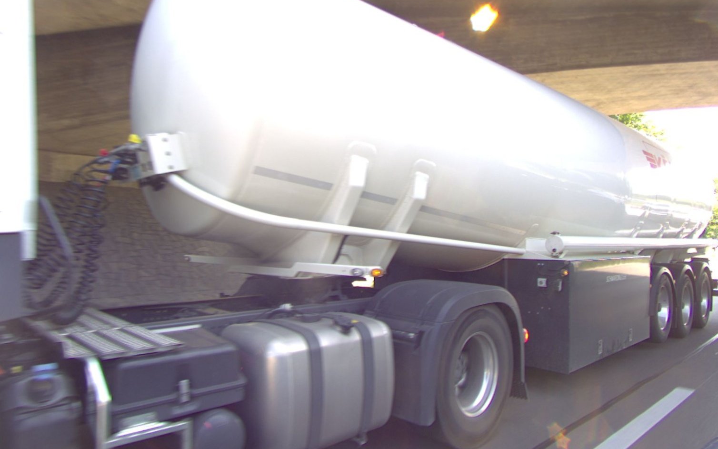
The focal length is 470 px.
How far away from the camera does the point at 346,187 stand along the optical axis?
10.7ft

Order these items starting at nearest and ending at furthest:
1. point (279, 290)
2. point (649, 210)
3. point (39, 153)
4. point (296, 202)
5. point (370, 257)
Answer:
point (39, 153) → point (296, 202) → point (370, 257) → point (279, 290) → point (649, 210)

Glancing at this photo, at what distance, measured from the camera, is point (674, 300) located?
7363 millimetres

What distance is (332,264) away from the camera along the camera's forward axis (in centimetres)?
357

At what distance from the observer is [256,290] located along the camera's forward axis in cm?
502

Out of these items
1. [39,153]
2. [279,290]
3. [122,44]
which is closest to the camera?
[39,153]

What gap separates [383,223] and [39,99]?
7.86 feet

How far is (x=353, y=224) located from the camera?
3.25 m

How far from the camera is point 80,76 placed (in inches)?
66.8

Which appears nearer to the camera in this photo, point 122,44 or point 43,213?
point 43,213

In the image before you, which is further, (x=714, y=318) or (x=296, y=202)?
(x=714, y=318)

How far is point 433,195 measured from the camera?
3.80 metres

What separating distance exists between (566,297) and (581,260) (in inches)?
14.8

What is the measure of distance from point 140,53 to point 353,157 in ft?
5.17

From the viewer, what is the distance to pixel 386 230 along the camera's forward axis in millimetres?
3482

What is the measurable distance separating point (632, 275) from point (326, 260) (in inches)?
159

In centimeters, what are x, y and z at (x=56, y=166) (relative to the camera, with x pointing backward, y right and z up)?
(-165, -111, 21)

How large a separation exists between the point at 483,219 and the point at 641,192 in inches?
124

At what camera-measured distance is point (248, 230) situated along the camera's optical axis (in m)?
3.42

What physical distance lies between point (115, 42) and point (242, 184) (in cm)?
143

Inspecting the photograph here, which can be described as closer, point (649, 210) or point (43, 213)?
point (43, 213)

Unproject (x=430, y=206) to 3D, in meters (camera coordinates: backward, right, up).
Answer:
(-3.83, 0.56, 0.13)

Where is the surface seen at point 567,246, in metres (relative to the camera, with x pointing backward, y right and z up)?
(-4.82, 2.02, -0.21)
